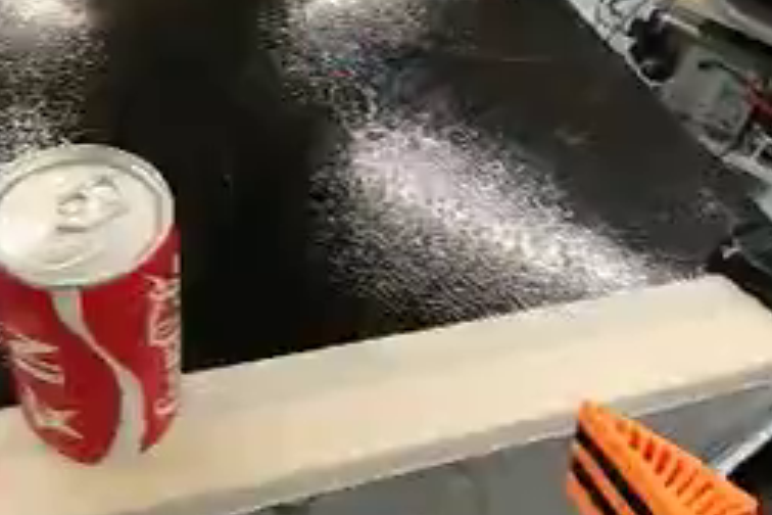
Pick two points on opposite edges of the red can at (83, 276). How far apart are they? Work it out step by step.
Real size ≈ 9.6 cm
Endpoints: (50, 150), (124, 429)
Size in pixels = √((124 − 50)² + (429 − 150)²) = 289 px
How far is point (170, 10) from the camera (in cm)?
45.8
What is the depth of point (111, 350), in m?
0.220
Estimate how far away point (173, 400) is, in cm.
26.5
